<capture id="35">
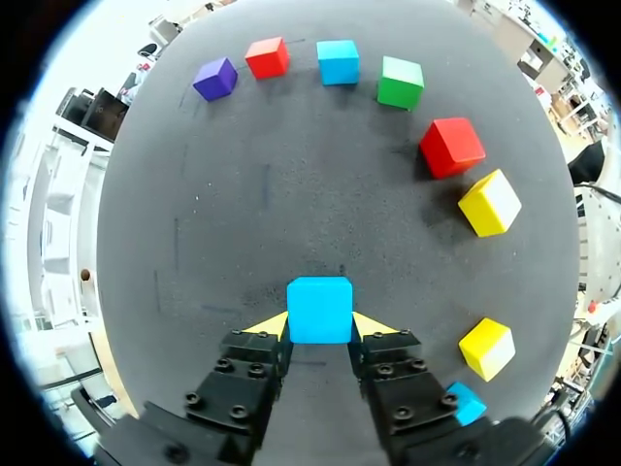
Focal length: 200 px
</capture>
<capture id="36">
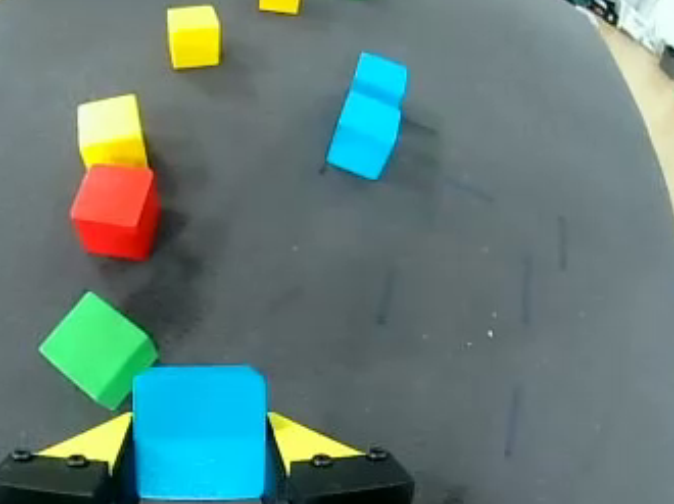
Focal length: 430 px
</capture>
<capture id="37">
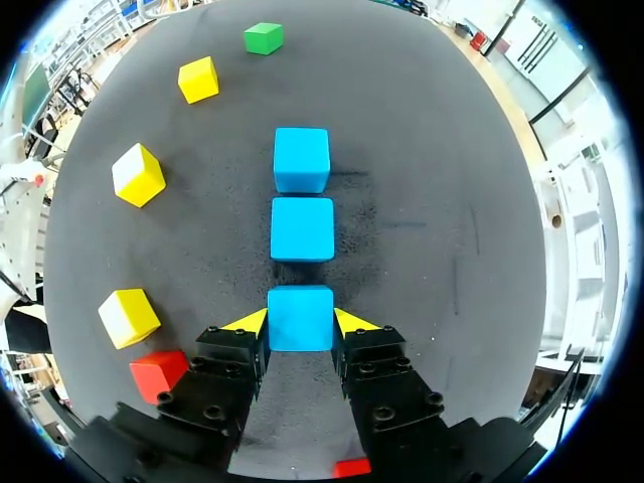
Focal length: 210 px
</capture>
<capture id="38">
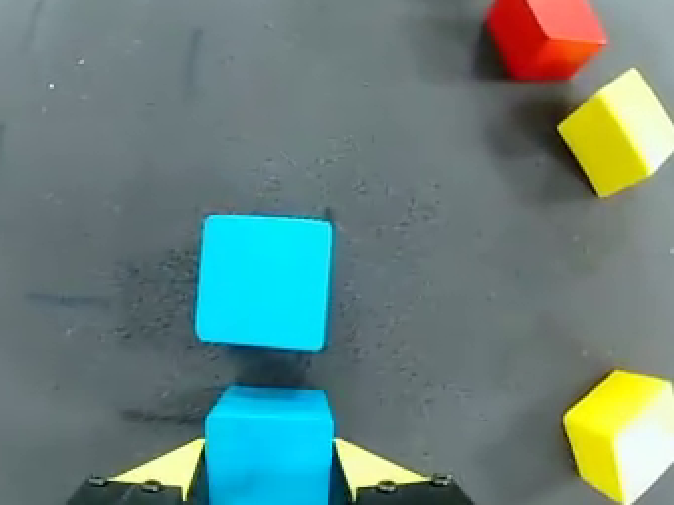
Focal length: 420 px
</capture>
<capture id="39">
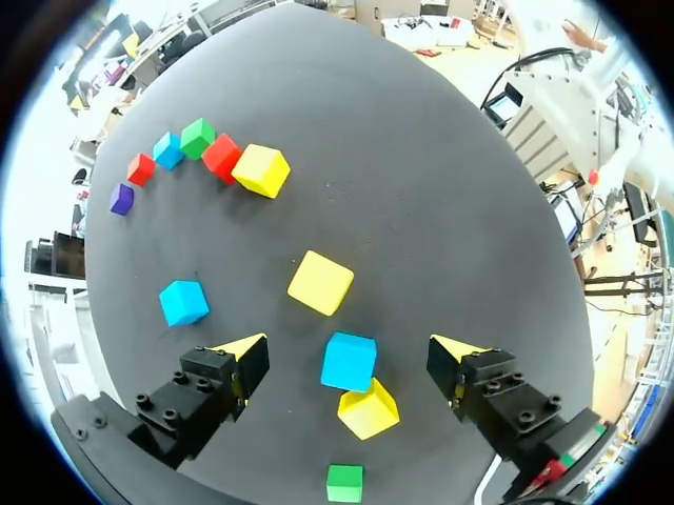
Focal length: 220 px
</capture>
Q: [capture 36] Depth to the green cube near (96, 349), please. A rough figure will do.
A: approximately 13 cm
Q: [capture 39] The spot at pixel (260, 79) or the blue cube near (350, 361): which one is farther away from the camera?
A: the spot at pixel (260, 79)
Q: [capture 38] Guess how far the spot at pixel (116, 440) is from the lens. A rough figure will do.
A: approximately 12 cm
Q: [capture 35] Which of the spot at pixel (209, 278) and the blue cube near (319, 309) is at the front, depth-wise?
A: the blue cube near (319, 309)
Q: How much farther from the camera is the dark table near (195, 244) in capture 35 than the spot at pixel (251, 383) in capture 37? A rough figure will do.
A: 8 cm
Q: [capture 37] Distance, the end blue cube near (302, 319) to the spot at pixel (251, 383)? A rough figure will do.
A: approximately 4 cm
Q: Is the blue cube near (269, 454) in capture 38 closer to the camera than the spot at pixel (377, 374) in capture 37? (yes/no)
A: no
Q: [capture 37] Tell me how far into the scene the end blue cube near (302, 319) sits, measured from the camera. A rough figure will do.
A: approximately 9 cm
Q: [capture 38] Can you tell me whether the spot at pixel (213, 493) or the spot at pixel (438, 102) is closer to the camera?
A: the spot at pixel (213, 493)
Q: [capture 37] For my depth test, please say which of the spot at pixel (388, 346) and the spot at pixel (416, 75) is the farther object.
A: the spot at pixel (416, 75)
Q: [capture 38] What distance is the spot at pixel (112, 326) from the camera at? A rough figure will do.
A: approximately 12 cm
